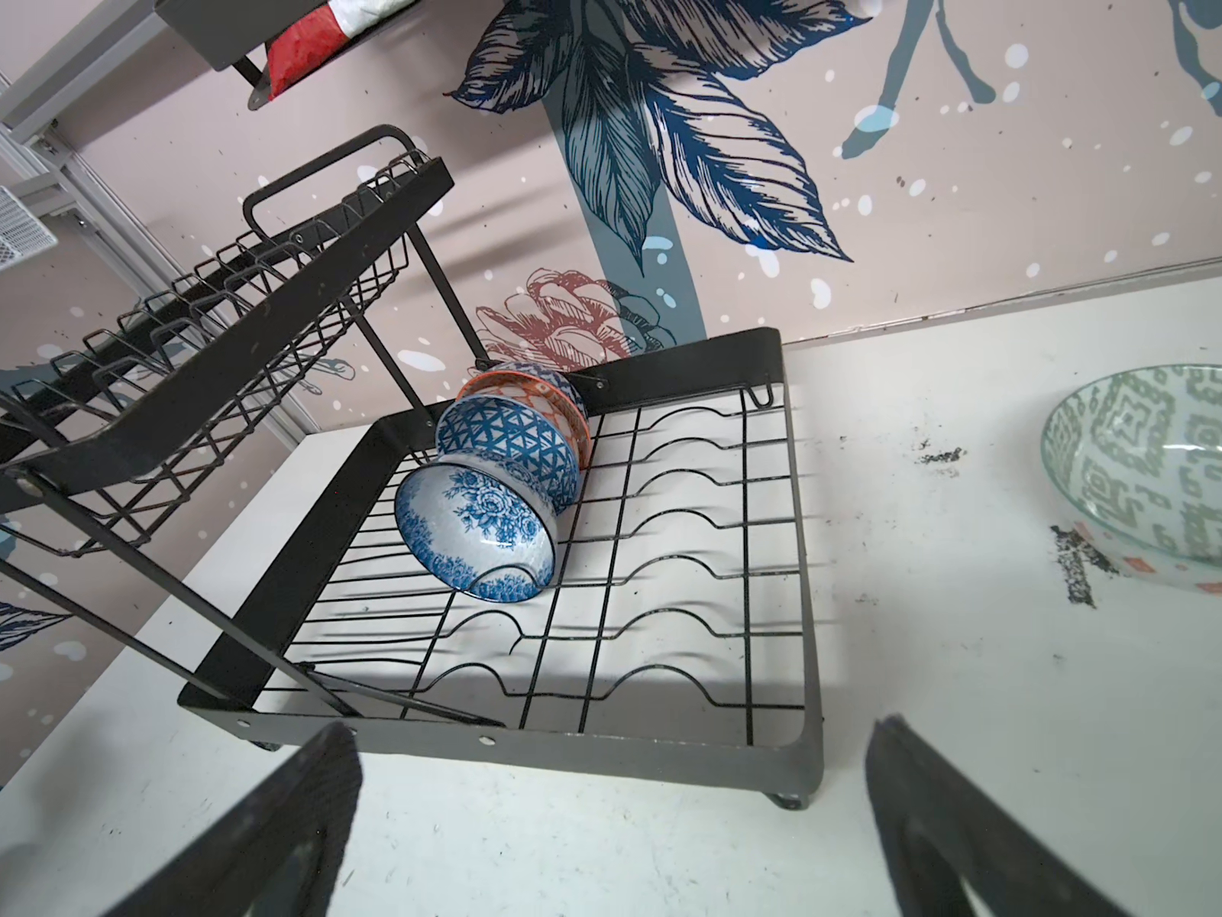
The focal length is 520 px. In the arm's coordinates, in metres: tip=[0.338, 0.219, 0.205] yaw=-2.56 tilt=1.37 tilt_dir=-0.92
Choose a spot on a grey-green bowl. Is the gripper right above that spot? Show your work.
Grey-green bowl: pixel (1201, 468)
Going straight down, the gripper lands: below the image
Offset right in the image ≈ 0.264 m
Offset up in the image ≈ 0.153 m
Image right, in the arm's axes = (cos(yaw), sin(yaw)) = (cos(-2.56), sin(-2.56)) = (-0.836, -0.549)
Image up, in the arm's axes = (-sin(yaw), cos(yaw)) = (0.549, -0.836)
Move = offset right × image right + offset up × image up = 0.264 × (-0.836, -0.549) + 0.153 × (0.549, -0.836) = (-0.137, -0.273) m
Target = tip + move = (0.338, 0.219) + (-0.137, -0.273) = (0.201, -0.054) m
Distance to move = √((-0.137)² + (-0.273)²) = 0.305 m
Lined up (within 0.02 m)? 0.305 ≥ 0.02, so no
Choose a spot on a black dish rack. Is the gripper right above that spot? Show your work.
Black dish rack: pixel (518, 742)
Going straight down, the gripper lands: below the image
Offset right in the image ≈ -0.096 m
Offset up in the image ≈ 0.071 m
Image right, in the arm's axes = (cos(yaw), sin(yaw)) = (cos(-2.56), sin(-2.56)) = (-0.836, -0.549)
Image up, in the arm's axes = (-sin(yaw), cos(yaw)) = (0.549, -0.836)
Move = offset right × image right + offset up × image up = -0.096 × (-0.836, -0.549) + 0.071 × (0.549, -0.836) = (0.119, -0.007) m
Target = tip + move = (0.338, 0.219) + (0.119, -0.007) = (0.457, 0.212) m
Distance to move = √(0.119² + (-0.007)²) = 0.119 m
Lined up (within 0.02 m)? 0.119 ≥ 0.02, so no
